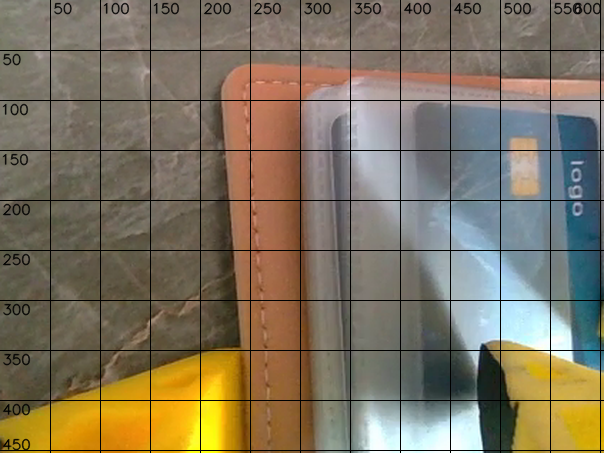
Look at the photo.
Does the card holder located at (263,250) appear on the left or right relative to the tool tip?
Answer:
Left!
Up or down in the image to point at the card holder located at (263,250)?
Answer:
Go up.
